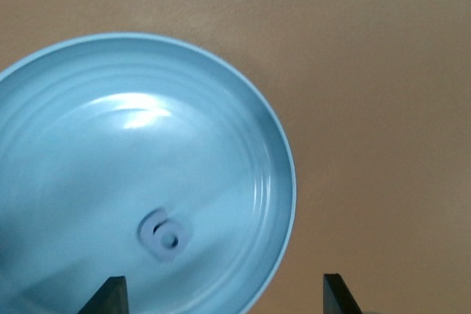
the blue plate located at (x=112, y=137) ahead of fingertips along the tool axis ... 4 cm.
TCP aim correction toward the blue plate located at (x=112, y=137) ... 7 cm to the left / 7 cm up.
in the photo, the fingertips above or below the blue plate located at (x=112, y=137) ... Below.
